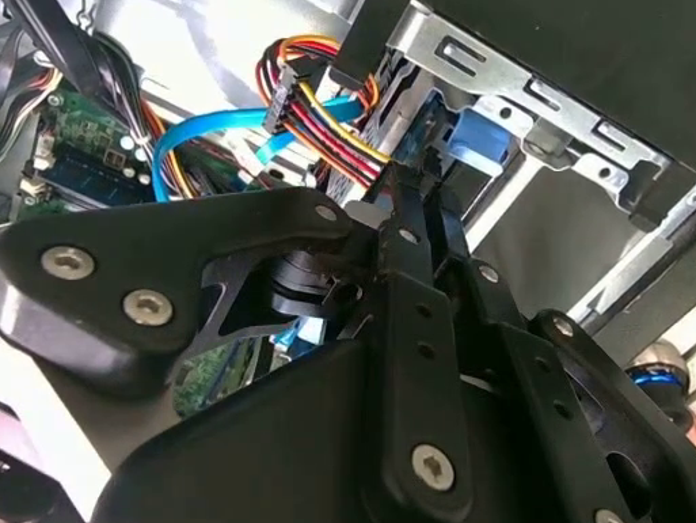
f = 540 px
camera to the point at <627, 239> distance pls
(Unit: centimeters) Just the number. 16.2
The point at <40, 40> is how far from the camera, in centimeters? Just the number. 17.4
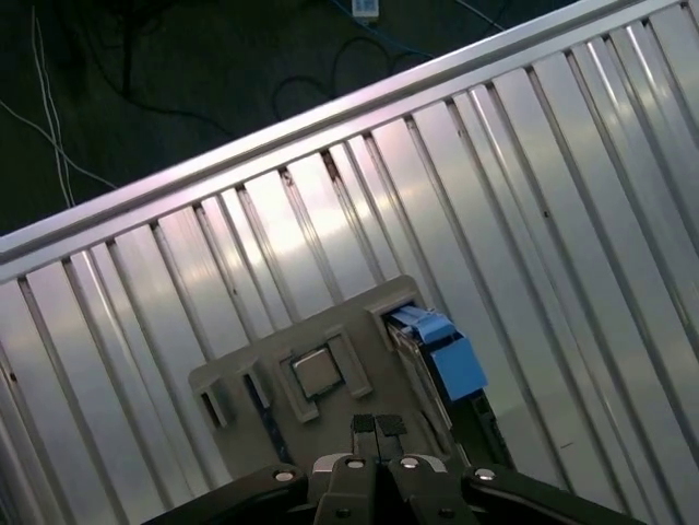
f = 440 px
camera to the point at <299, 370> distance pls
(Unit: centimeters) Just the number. 35.1
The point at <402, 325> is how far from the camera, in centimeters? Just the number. 27.0
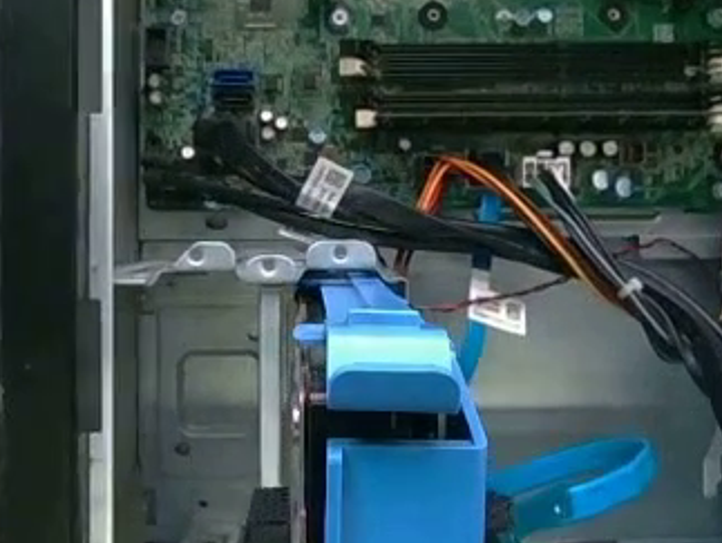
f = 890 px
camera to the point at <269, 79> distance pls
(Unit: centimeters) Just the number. 35.7
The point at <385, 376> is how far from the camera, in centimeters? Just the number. 11.5
